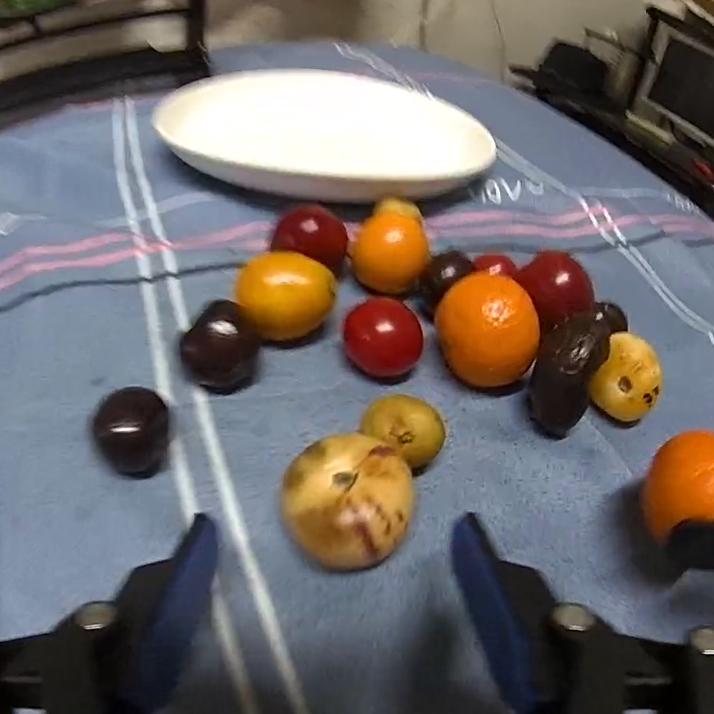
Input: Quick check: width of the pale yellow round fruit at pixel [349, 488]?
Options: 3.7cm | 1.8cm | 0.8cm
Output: 3.7cm
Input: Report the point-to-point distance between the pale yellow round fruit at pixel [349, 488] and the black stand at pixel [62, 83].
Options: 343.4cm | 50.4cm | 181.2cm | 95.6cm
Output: 50.4cm
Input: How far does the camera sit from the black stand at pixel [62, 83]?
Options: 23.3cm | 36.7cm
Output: 36.7cm
